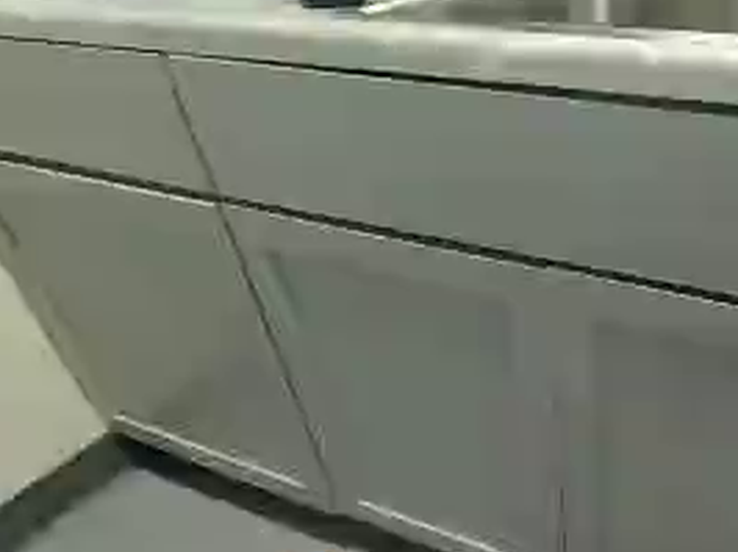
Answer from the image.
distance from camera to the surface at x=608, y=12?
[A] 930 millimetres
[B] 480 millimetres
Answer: [A]
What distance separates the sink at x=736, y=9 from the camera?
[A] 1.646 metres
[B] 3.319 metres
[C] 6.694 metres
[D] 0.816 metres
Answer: [D]
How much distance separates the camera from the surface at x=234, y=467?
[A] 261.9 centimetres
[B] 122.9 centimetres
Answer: [B]
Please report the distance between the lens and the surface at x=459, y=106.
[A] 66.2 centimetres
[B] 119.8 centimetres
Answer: [A]
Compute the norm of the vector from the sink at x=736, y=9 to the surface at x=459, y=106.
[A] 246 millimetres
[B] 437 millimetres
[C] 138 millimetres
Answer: [B]
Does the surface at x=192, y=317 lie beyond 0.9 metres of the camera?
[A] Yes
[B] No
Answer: [A]
